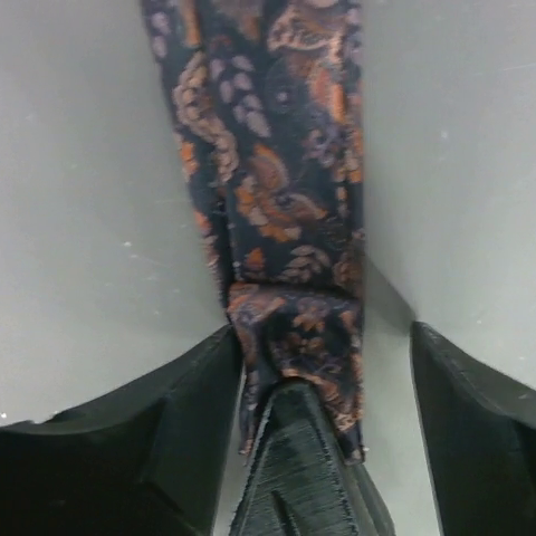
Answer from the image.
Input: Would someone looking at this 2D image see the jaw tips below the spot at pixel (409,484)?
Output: No
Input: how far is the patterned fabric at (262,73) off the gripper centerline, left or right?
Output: Left: 0.6 inches
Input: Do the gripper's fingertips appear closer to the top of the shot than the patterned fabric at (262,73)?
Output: No
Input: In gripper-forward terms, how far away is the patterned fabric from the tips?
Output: 0.9 inches
